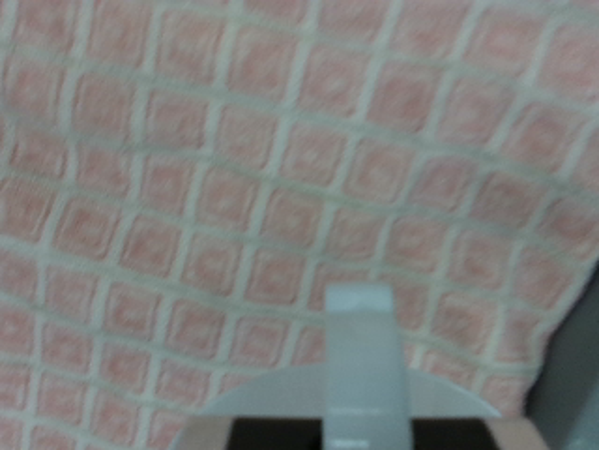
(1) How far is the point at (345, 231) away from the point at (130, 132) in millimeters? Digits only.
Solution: 76
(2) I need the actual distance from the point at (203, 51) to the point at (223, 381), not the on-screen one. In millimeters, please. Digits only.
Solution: 112
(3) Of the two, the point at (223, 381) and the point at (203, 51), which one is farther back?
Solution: point at (223, 381)
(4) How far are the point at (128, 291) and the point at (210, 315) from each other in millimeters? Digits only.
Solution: 29
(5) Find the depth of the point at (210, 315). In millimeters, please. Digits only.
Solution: 195
